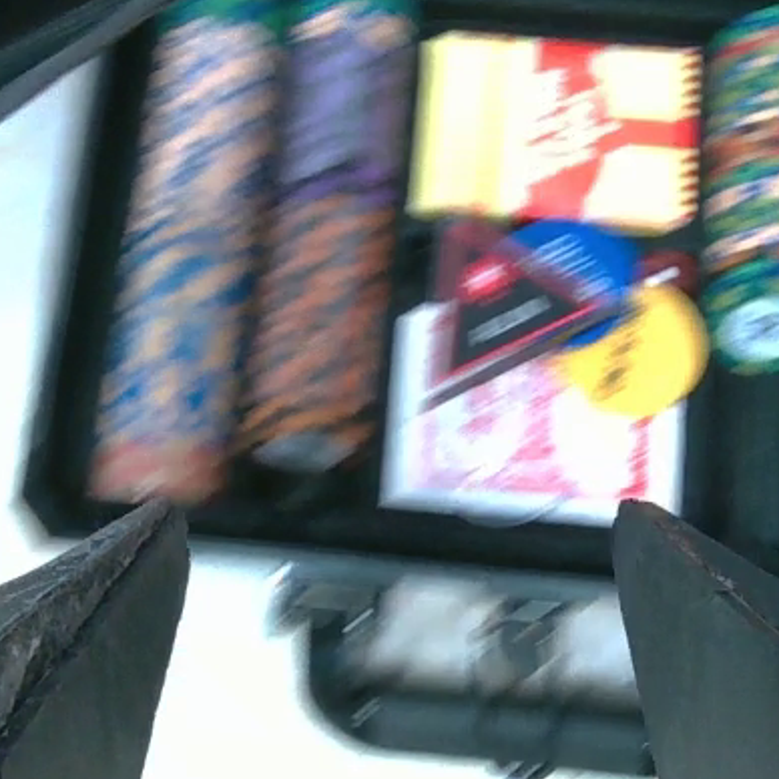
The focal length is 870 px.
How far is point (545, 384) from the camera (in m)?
0.29
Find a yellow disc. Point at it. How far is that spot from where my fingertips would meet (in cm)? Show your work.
Where the fingertips would meet: pixel (405, 517), depth ~ 14.9 cm
Yellow disc: pixel (637, 370), depth ~ 28.5 cm
Ahead = object depth - fingertip depth = 28.5 - 14.9 = 13.6 cm
Right of the fingertips ~ 7.3 cm
Down from the fingertips ~ -2.9 cm
Straight-line distance = sqrt(ahead**2 + right**2 + down**2) = sqrt(13.6**2 + 7.3**2 + (-2.9)**2) = 15.7 cm
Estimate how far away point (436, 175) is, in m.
0.30
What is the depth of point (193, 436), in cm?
27.0
